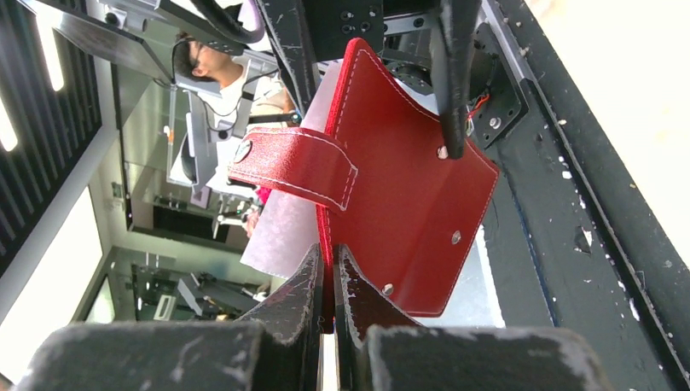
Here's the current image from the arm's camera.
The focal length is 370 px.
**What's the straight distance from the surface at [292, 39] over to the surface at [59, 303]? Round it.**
Around 5.3 m, point to point.

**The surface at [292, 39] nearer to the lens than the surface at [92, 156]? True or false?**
True

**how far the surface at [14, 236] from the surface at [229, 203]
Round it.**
Approximately 2.1 m.

